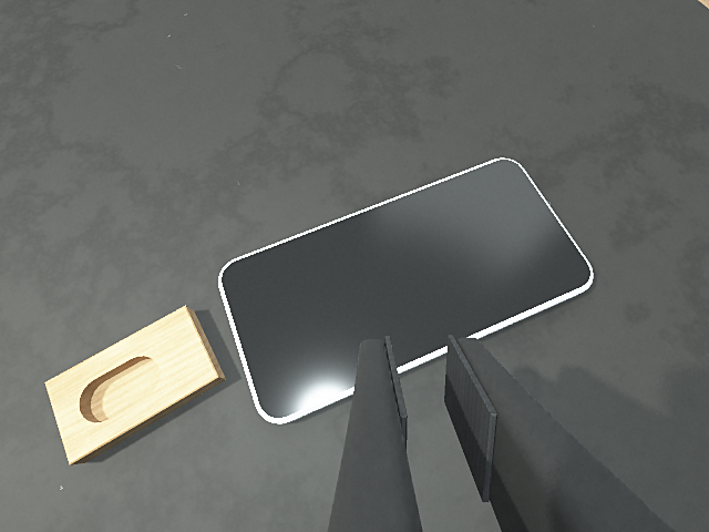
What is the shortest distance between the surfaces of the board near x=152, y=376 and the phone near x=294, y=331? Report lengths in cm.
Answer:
about 1.0 centimetres
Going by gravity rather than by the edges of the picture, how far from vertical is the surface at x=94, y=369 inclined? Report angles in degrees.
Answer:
about 90 deg
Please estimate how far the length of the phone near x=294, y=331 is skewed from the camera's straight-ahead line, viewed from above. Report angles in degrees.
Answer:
about 71 deg
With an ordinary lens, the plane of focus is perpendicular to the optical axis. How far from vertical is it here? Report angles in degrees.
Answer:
about 68 deg
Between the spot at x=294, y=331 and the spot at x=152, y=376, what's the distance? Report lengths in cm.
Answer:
about 6.1 centimetres
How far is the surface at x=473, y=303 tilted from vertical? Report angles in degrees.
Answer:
about 90 deg
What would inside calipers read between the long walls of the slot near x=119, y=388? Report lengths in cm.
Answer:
about 1.7 centimetres
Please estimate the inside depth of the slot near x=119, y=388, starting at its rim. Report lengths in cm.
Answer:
about 0.7 centimetres
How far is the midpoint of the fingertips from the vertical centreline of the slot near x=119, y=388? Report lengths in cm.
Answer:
about 10.9 centimetres
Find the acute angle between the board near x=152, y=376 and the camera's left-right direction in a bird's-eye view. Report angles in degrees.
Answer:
about 31 deg
